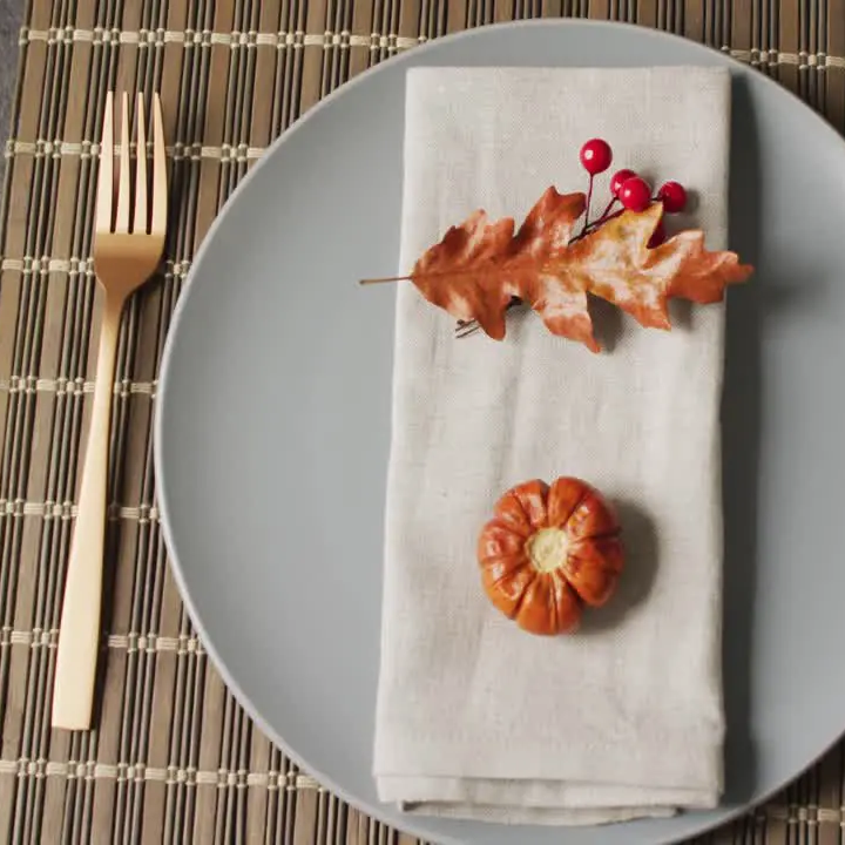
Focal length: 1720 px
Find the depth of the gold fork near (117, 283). 60.5 centimeters
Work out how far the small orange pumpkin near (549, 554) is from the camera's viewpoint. 54.1 centimeters
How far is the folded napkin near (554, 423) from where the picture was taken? 56.1 centimeters
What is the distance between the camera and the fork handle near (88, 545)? 58.9 centimeters
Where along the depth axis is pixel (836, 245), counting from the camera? 58.7 centimeters
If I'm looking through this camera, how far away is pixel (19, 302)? 61.4 centimeters
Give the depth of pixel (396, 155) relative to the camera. 59.6 centimeters
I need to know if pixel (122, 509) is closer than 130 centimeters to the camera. yes
